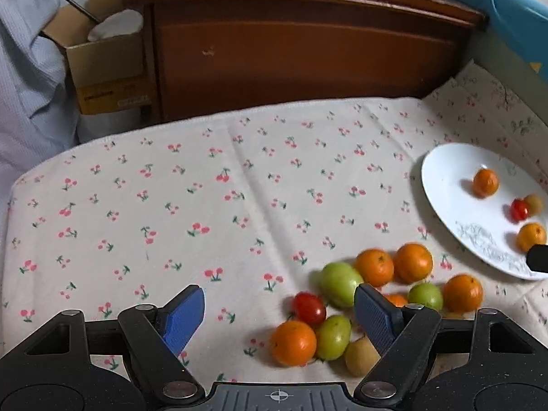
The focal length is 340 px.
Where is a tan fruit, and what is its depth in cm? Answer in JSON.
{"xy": [359, 356], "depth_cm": 19.3}
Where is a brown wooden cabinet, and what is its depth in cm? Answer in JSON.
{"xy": [302, 49], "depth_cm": 38.6}
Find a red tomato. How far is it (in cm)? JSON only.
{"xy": [310, 308], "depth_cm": 21.8}
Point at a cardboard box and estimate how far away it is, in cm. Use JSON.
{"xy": [107, 67], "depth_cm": 44.4}
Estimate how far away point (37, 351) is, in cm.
6.7
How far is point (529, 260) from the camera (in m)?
0.188
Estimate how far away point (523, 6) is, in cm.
30.9
